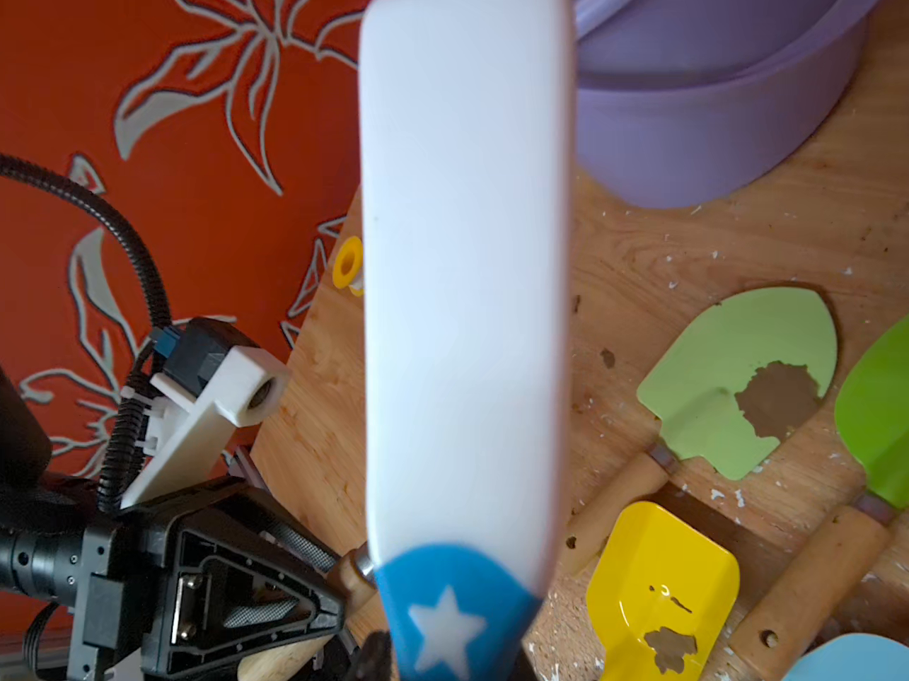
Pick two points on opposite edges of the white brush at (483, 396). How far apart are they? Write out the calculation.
Real span ≈ 2.8 cm
Edge pixels: (366, 396), (564, 396)
Apparent span = 564 - 366 = 198 px
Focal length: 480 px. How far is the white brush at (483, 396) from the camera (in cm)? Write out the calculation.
Depth = focal length * real span / apparent span = 480 * 2.8 / 198 = 6.8 cm
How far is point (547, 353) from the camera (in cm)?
6.4
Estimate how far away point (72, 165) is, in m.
0.476
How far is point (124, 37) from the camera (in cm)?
46.4
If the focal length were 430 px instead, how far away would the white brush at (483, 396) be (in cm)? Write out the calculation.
Depth = focal length * real span / apparent span = 430 * 2.8 / 198 = 6.1 cm
